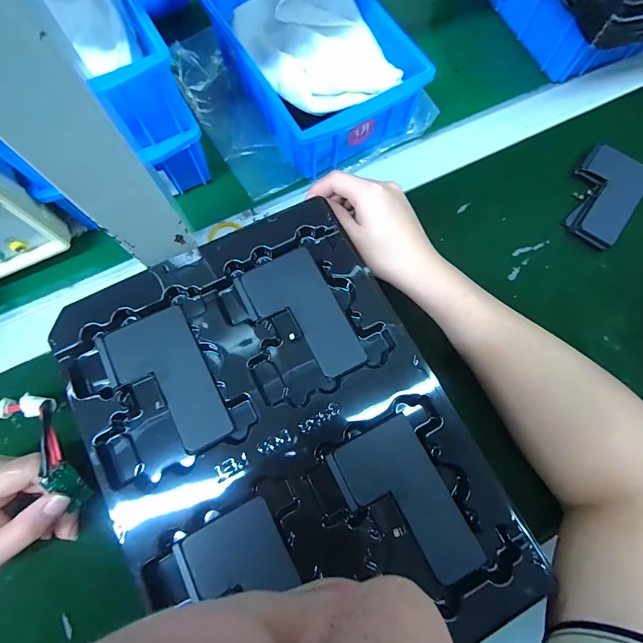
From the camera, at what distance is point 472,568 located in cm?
21.0

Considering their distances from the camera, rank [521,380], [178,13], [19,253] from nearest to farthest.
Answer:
[521,380] → [19,253] → [178,13]

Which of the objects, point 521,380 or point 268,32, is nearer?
point 521,380

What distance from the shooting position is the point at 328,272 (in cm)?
25.9

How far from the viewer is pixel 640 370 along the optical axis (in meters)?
0.297

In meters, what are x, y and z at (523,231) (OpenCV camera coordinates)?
(0.186, -0.083, 0.331)

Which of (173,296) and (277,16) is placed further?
(277,16)

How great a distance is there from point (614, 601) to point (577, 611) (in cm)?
2.0

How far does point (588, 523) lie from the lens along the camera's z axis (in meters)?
0.220

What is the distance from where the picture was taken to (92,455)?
21.8cm

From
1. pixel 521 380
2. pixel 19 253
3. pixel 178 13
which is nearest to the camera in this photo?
pixel 521 380

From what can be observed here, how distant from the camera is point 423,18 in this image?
52.5 cm

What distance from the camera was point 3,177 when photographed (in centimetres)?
24.6

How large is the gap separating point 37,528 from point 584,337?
0.420 m

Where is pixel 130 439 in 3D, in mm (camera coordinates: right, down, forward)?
(-121, 75, 228)

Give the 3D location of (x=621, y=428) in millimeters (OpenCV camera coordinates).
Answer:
(184, 65, 220)

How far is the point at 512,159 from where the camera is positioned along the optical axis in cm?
34.9

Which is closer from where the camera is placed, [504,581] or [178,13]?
[504,581]

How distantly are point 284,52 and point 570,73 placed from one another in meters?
0.295

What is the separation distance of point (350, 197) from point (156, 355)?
0.183 m

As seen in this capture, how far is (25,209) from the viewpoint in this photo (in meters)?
0.262

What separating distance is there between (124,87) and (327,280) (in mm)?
177

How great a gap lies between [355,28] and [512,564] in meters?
0.438
